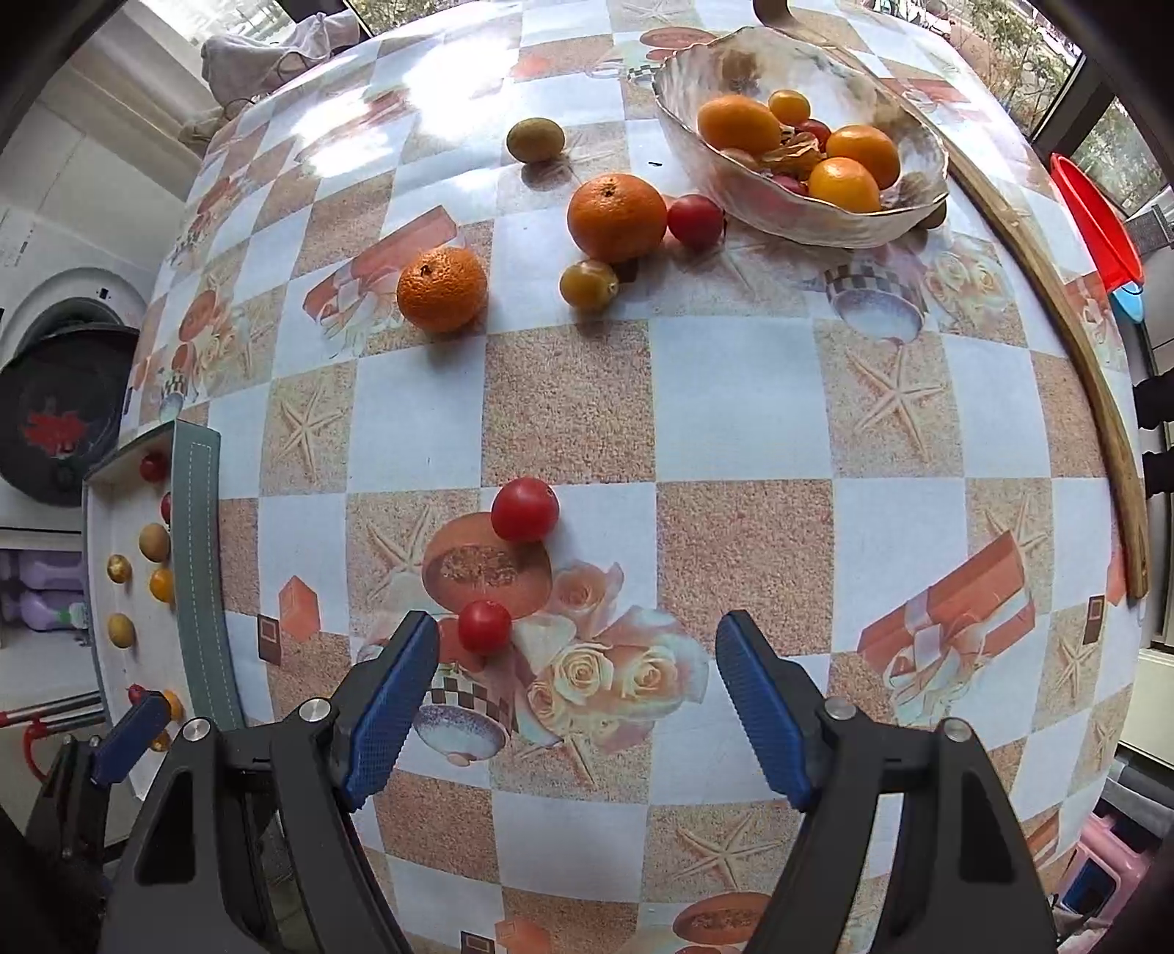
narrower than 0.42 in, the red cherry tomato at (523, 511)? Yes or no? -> no
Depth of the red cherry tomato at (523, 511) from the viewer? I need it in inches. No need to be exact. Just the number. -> 6
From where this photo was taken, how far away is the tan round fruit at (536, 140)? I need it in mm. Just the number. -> 160
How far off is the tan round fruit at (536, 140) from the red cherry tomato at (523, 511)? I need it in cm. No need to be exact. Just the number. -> 17
